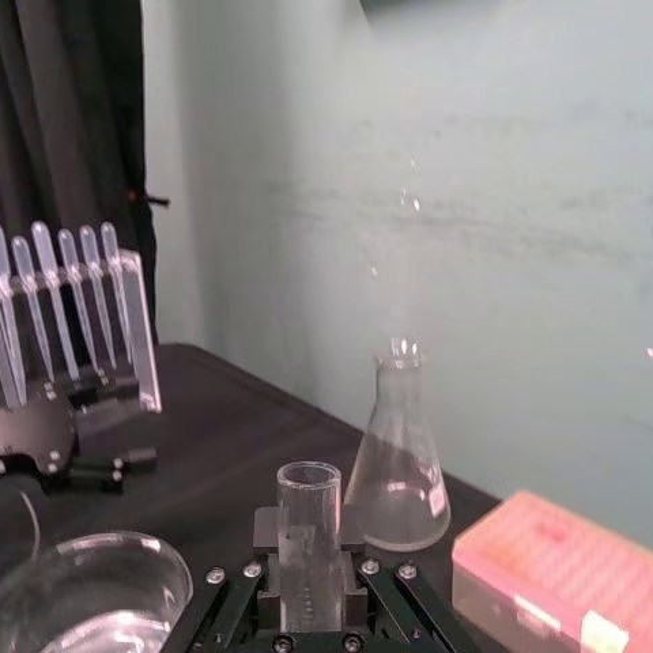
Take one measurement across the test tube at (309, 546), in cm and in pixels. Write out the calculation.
Actual size ≈ 1.7 cm
Endpoints: (279, 547), (339, 546)
Apparent size = √((339 - 279)² + (547 - 546)²) = 60 px
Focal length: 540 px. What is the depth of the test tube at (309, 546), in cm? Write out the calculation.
Depth = focal length × actual size / apparent size = 540 × 1.7 / 60 = 15.3 cm
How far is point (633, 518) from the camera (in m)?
0.63
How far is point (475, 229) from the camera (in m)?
0.70
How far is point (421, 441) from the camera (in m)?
0.40
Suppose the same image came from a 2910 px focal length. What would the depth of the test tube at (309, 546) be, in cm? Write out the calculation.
Depth = focal length × actual size / apparent size = 2910 × 1.7 / 60 = 82.5 cm
